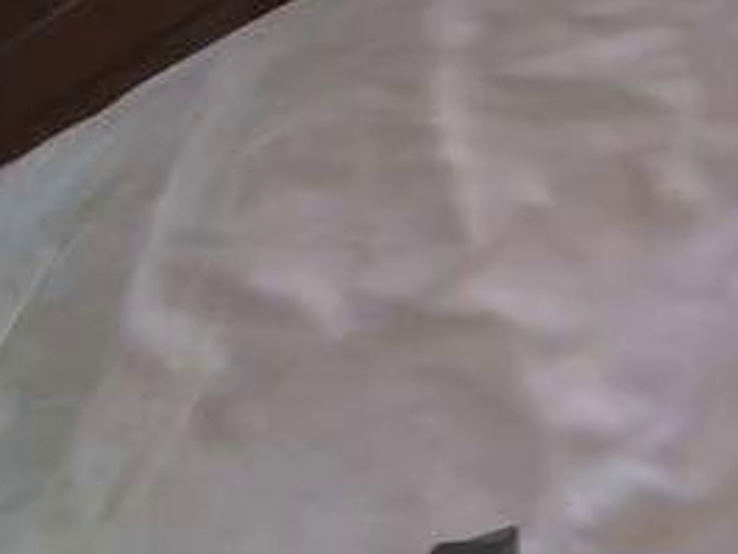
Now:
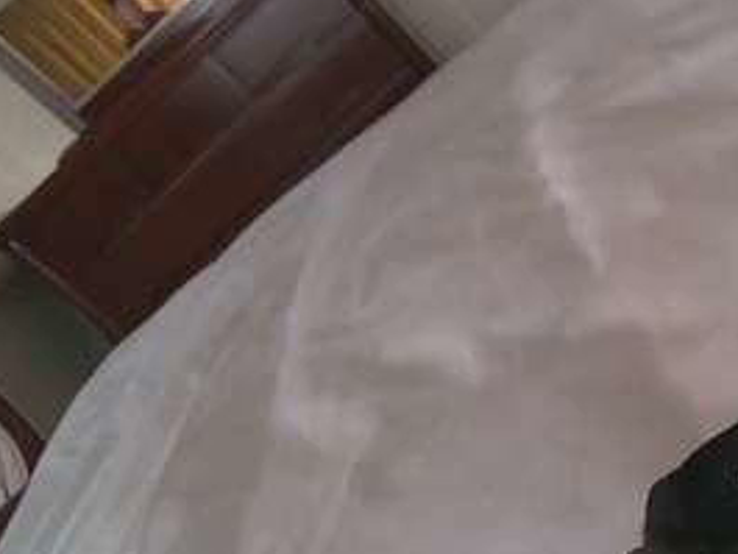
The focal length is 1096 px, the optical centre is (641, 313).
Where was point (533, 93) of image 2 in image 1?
[446, 28]
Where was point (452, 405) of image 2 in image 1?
[308, 355]
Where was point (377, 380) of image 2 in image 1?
[236, 306]
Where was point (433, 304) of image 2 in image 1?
[306, 238]
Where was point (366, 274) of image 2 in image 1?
[243, 182]
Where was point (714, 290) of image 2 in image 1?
[582, 302]
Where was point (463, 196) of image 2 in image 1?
[356, 123]
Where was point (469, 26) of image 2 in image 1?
out of view
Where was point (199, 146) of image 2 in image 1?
out of view
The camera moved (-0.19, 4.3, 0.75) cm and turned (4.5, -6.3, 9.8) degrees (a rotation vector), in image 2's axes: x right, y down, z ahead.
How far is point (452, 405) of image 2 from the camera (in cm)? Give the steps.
In image 1: (308, 355)
Lens distortion: small
With the camera's turn undone = (308, 355) rotated by (-4.5, 6.3, -9.8) degrees = (452, 484)
Disparity in y = 484 − 405 = 79 px
Pixels from centre = 484 − 313 = 171 px
Depth = (focal length × move down − pixels from centre × move ahead) / disparity = (1096 × 4.3 − 171 × 0.75) / 79 = (4712.8 − 128.25) / 79 = 4584.55 / 79 = 58.0 cm
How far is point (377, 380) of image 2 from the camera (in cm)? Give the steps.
In image 1: (236, 306)
Lens distortion: small
With the camera's turn undone = (236, 306) rotated by (-4.5, 6.3, -9.8) degrees = (378, 448)
Disparity in y = 448 − 380 = 68 px
Pixels from centre = 448 − 313 = 135 px
Depth = (focal length × move down − pixels from centre × move ahead) / disparity = (1096 × 4.3 − 135 × 0.75) / 68 = (4712.8 − 101.25) / 68 = 4611.55 / 68 = 67.8 cm
